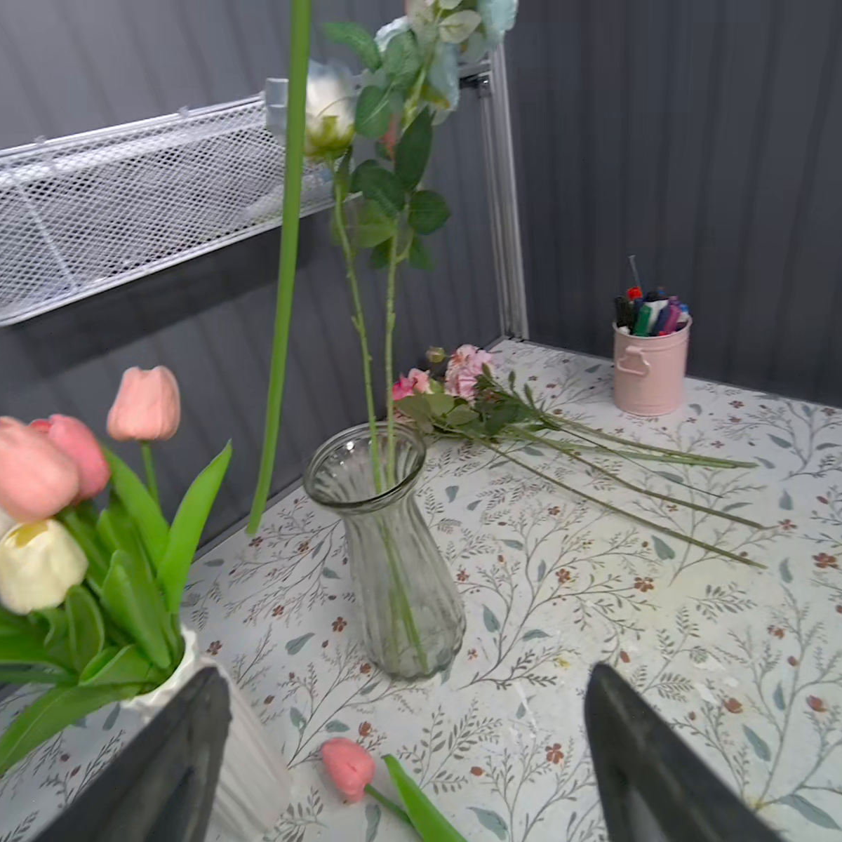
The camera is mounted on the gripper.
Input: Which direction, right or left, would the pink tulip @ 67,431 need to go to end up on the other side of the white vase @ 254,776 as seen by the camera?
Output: right
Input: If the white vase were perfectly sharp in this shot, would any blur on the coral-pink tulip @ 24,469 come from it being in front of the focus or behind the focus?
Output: in front of the focus
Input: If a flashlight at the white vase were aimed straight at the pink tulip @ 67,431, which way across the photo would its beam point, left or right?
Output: left
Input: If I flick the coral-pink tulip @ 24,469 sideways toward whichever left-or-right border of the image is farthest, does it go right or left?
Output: right
